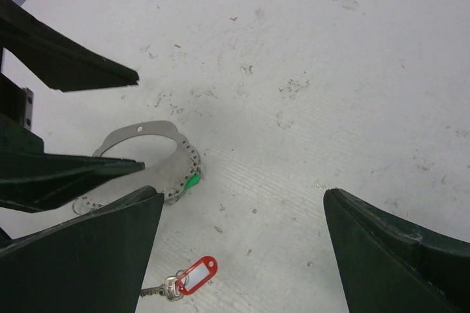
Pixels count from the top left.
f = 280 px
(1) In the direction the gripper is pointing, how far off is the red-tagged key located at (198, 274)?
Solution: About 1.5 centimetres
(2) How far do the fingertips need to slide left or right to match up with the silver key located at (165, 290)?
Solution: Left by 8.5 centimetres
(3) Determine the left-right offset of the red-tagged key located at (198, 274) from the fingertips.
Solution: Left by 4.9 centimetres
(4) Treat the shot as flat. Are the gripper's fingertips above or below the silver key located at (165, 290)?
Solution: Above
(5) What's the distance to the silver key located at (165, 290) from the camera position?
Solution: About 30.1 centimetres
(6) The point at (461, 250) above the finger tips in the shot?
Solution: No
